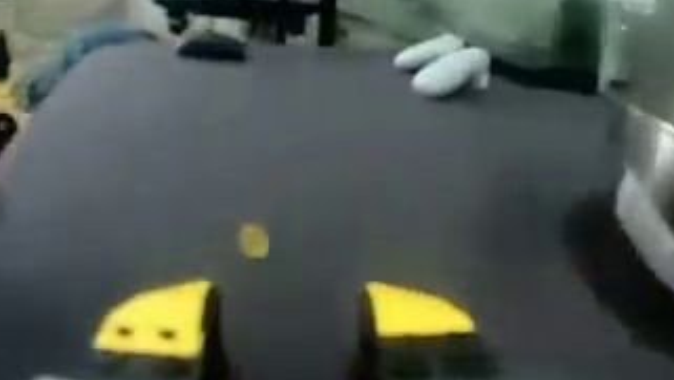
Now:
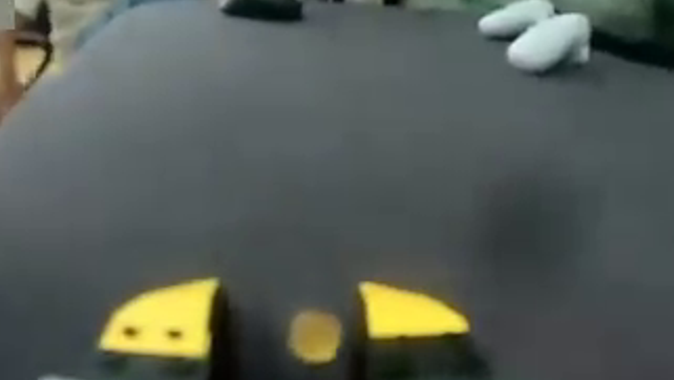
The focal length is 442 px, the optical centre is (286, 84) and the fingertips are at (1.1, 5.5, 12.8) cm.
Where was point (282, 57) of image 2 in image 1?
[233, 91]
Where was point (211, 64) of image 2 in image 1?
[172, 97]
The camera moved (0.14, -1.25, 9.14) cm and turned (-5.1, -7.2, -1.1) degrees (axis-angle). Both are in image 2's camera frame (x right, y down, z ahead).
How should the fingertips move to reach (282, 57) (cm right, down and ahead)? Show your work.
Match in image 1: (233, 91)
Lens distortion: small
Corrected for the turn = (233, 91) rotated by (5.1, 7.2, 1.1) degrees = (289, 51)
Parallax in x = 289 - 282 = 7 px, too small to triangulate
Estimated depth ~ 37.1 cm
Right of the camera = (x - centre x) * depth / focal length = (282 - 286) * 37.1 / 442 = -0.3 cm
Down from the camera = (y - centre y) * depth / focal length = (57 - 84) * 37.1 / 442 = -2.3 cm
Offset = (right, down, depth) - fingertips = (-0.3, -2.3, 37.1) - (1.1, 5.5, 12.8) = (-1.4, -7.8, 24.3) cm
Between the fingers? no
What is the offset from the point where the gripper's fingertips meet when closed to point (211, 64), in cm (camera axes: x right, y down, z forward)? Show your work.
Match in image 1: (172, 97)
Lens distortion: too large to triangulate
Estimated depth ~ 34.9 cm
Right of the camera = (x - centre x) * depth / focal length = (211 - 286) * 34.9 / 442 = -5.9 cm
Down from the camera = (y - centre y) * depth / focal length = (64 - 84) * 34.9 / 442 = -1.6 cm
Offset = (right, down, depth) - fingertips = (-5.9, -1.6, 34.9) - (1.1, 5.5, 12.8) = (-7.0, -7.1, 22.1) cm
Between the fingers? no
